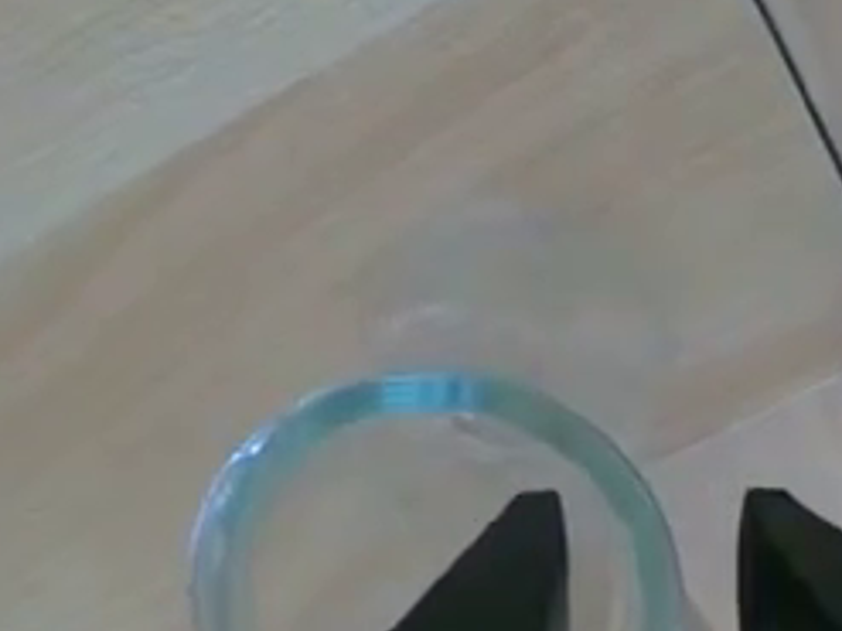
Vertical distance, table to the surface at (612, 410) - 0.0 in
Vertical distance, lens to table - 9.5 in
